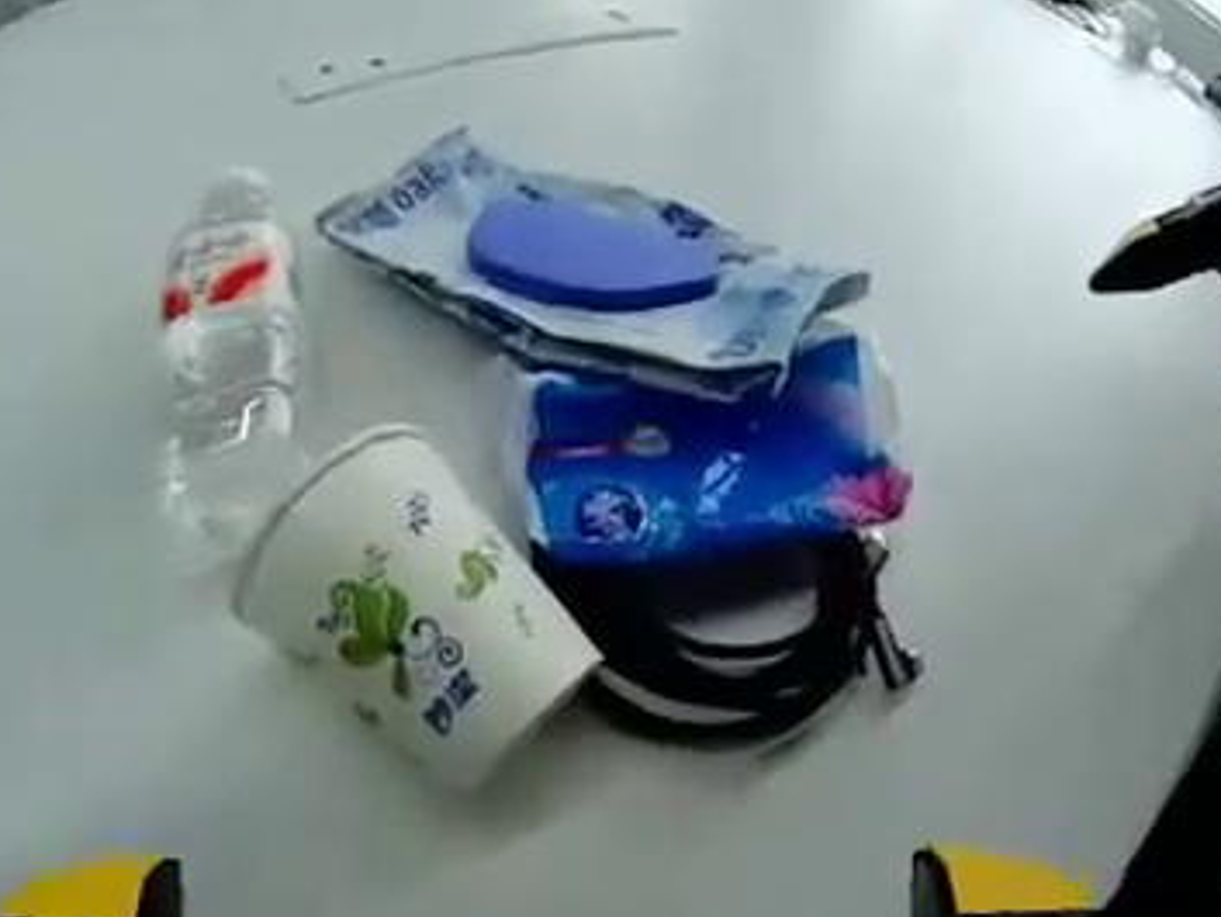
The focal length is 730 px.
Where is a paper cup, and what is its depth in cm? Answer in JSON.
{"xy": [382, 583], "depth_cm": 17.1}
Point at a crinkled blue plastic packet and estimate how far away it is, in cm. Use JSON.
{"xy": [721, 344], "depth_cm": 22.2}
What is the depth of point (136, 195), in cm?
33.5
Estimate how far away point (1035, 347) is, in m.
0.315
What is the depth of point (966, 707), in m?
0.222
